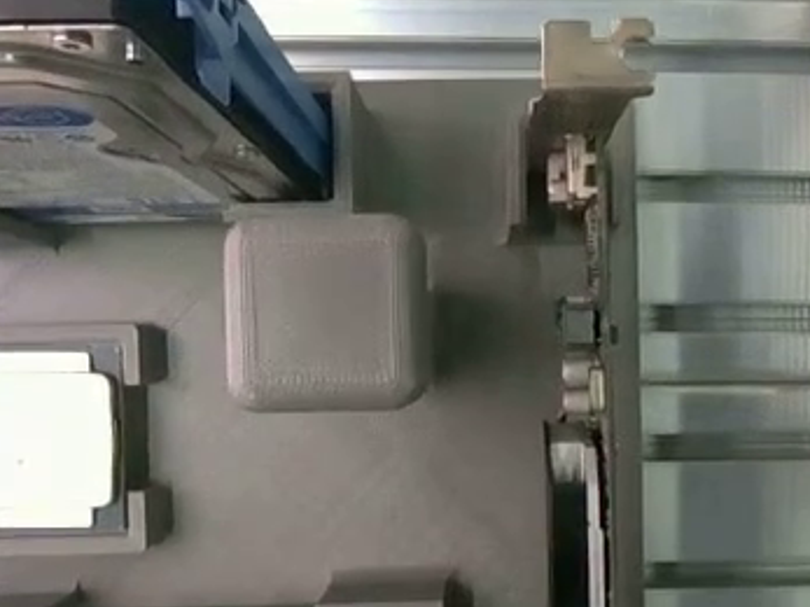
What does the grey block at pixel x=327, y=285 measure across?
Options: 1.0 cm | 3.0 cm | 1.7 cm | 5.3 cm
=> 3.0 cm
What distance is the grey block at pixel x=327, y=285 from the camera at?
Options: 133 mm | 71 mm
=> 133 mm
